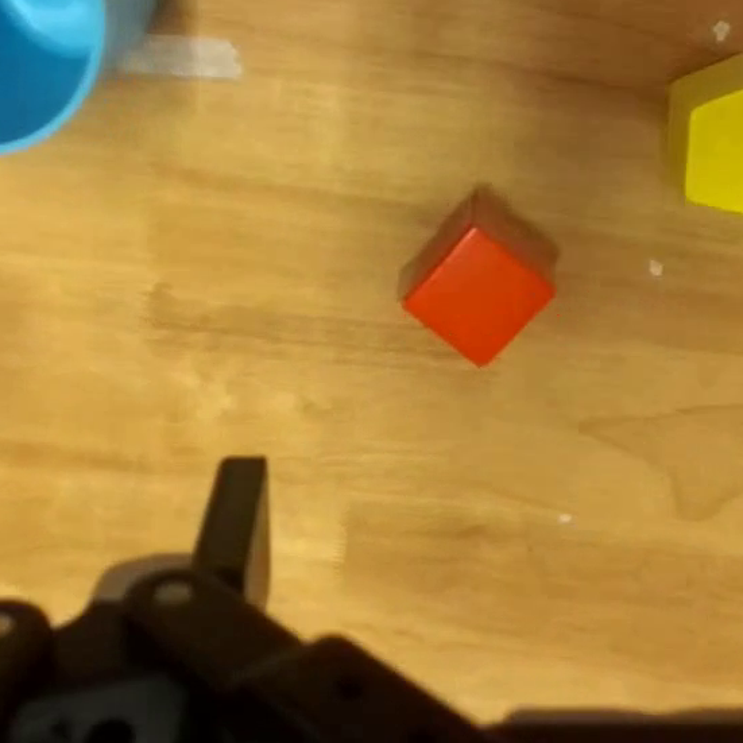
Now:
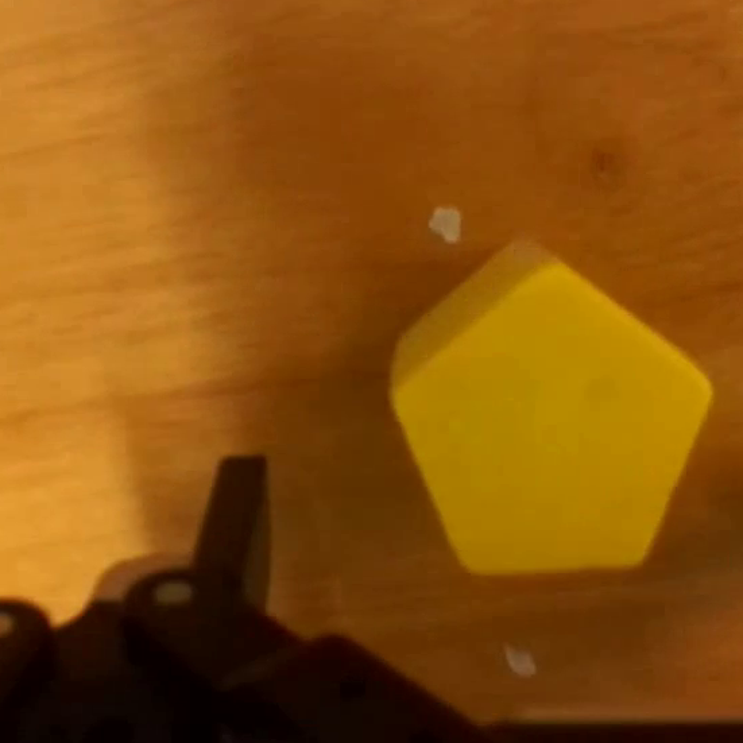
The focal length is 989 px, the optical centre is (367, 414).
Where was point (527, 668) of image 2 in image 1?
[657, 271]
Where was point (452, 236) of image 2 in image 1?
[721, 38]
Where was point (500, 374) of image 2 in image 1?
[740, 116]
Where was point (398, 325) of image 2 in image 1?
[673, 75]
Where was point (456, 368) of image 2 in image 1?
[722, 107]
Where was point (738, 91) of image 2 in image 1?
out of view
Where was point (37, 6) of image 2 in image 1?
out of view
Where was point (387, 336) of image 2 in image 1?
[665, 79]
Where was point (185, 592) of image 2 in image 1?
on the gripper
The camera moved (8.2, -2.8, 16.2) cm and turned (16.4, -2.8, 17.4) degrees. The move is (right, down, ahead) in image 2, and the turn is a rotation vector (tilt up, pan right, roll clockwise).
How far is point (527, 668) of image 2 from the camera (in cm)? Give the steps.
Match in image 1: (657, 271)
Lens distortion: small
Corrected for the turn = (657, 271) rotated by (-16.4, 2.8, -17.4) degrees = (692, 463)
Shift in y = 463 - 668 = -205 px
Pixels from centre = 463 - 414 = 49 px
Depth = (focal length × move down - pixels from centre × move ahead) / shift = (989 × (-2.8) - 49 × 16.2) / (-205) = (-2769.2 - 793.8) / (-205) = -3563 / (-205) = 17.4 cm
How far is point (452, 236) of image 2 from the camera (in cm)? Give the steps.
Match in image 1: (721, 38)
Lens distortion: small
Corrected for the turn = (721, 38) rotated by (-16.4, 2.8, -17.4) degrees = (666, 242)
Shift in x = 666 - 452 = 214 px
Pixels from centre = 666 - 367 = 299 px
Depth = (focal length × move right - pixels from centre × move ahead) / shift = (989 × 8.2 - 299 × 16.2) / 214 = (8109.8 - 4843.8) / 214 = 3266 / 214 = 15.3 cm
